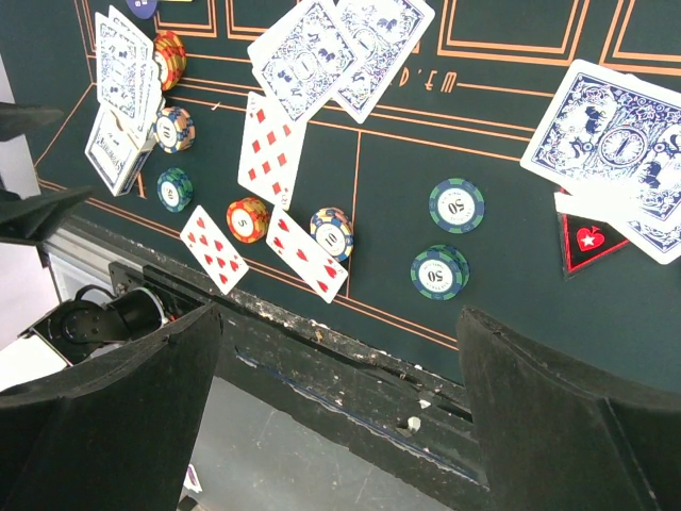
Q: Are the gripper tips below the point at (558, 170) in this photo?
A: Yep.
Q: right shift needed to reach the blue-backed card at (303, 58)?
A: nope
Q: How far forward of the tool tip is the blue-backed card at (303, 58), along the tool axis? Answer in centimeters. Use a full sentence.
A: For the fingertips to be even with the blue-backed card at (303, 58), the arm must advance 23.9 cm.
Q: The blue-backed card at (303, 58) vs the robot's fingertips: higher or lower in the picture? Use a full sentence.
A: The blue-backed card at (303, 58) is higher in the picture.
